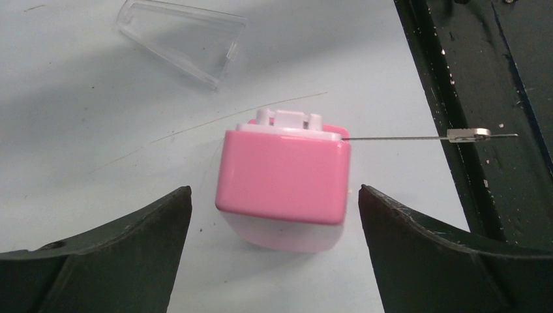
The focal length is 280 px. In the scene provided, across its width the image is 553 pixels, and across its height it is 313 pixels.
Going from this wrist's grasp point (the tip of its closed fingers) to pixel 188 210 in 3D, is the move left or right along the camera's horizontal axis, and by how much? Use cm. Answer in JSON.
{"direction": "left", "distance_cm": 4.3}

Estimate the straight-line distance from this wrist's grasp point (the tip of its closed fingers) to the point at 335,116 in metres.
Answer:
0.158

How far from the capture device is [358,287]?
261mm

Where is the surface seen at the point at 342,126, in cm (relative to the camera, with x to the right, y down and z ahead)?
(6.4, -3.1, 28.1)

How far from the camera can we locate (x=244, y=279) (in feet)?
0.881

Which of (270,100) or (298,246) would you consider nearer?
(298,246)

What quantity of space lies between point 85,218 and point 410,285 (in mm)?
311

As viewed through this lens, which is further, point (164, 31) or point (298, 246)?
point (164, 31)

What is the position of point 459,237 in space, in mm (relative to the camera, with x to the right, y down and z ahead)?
(52, 23, 80)

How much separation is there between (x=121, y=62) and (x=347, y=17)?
248 mm

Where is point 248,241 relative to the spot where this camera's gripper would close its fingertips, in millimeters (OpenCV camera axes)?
(-28, 63, 122)

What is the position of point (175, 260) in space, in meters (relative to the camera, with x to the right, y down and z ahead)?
(-0.046, 0.046, 0.124)

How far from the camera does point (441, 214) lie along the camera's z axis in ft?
0.871

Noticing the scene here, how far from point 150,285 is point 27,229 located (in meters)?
0.288

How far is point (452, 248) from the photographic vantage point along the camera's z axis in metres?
0.070

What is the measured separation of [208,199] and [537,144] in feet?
1.052

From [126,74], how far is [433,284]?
331 millimetres

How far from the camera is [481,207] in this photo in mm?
265

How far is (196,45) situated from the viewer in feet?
0.987

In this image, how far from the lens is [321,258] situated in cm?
26.7

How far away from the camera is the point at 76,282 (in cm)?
6.3

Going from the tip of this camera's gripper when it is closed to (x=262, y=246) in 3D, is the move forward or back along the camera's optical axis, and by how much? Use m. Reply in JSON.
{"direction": "forward", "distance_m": 0.121}

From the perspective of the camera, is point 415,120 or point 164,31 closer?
point 415,120

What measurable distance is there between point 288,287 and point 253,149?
224mm

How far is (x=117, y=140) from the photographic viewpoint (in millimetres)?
293
